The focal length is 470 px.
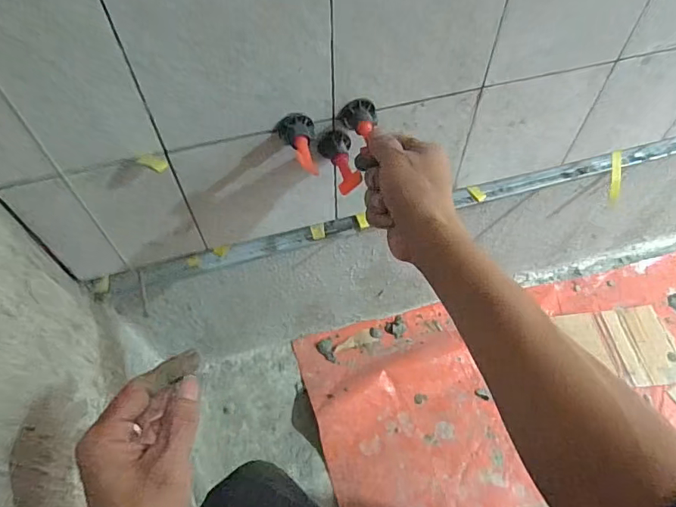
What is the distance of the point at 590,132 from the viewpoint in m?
0.562

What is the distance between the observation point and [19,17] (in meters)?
0.294

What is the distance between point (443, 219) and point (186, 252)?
316mm

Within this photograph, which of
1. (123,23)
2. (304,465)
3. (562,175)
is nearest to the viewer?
(123,23)

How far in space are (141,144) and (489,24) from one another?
1.019ft

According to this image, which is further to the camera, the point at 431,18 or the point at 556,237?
the point at 556,237

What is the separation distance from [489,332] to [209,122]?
278mm

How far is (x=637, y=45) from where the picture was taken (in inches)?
18.36

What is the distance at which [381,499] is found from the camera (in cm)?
72.4

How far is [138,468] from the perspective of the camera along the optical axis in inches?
11.15

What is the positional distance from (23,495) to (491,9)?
50.6 centimetres

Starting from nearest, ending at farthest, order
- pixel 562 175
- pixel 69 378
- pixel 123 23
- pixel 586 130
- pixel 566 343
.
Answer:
pixel 566 343
pixel 123 23
pixel 69 378
pixel 586 130
pixel 562 175

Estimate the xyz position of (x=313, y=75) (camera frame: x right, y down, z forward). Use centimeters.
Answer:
(-2.1, -14.7, 38.6)

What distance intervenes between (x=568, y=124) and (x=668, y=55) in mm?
114

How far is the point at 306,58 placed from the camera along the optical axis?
37.2 cm

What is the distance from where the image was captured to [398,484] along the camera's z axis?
0.736 metres

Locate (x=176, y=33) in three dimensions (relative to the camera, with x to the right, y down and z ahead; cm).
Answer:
(-11.4, -15.5, 33.2)

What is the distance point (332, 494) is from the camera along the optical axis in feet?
2.403

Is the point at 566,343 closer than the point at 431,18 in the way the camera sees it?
Yes

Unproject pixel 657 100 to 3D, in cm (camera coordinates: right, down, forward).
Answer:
(38.0, -18.2, 55.1)

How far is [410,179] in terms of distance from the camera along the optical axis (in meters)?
0.345

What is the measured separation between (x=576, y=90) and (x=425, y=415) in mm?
551
